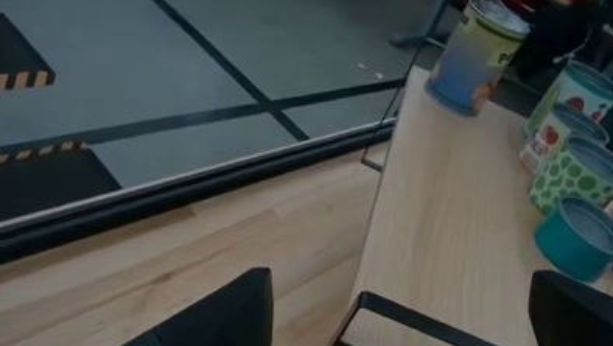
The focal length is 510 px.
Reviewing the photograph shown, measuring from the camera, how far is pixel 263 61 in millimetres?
2688

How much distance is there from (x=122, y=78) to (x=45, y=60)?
0.272 meters

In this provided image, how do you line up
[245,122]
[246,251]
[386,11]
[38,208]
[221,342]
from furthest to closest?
[386,11] → [245,122] → [38,208] → [246,251] → [221,342]

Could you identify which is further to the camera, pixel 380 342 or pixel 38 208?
pixel 38 208

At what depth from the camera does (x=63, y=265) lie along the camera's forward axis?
412 mm

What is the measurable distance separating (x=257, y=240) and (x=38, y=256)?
7.15 inches

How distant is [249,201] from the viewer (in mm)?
536

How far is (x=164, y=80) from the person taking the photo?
7.387ft

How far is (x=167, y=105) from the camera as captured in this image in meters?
2.120

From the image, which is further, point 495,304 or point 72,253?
point 72,253

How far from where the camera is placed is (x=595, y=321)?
7.6 cm

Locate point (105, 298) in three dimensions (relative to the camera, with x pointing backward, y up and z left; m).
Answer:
(-0.400, -0.097, 0.154)

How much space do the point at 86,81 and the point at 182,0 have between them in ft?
3.399

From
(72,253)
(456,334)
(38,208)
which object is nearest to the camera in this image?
(456,334)

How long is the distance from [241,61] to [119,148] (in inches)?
38.05

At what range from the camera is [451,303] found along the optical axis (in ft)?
0.990

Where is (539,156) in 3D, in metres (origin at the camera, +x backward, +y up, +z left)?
(-0.464, 0.016, -0.223)

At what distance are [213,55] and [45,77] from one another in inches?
31.46

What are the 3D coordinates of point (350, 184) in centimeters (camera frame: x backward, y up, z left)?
(-61.3, -1.5, -5.5)

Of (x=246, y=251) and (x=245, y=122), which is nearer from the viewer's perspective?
(x=246, y=251)

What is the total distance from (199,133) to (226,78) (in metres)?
0.480

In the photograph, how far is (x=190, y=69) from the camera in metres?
2.393

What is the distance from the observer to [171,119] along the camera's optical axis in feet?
6.752
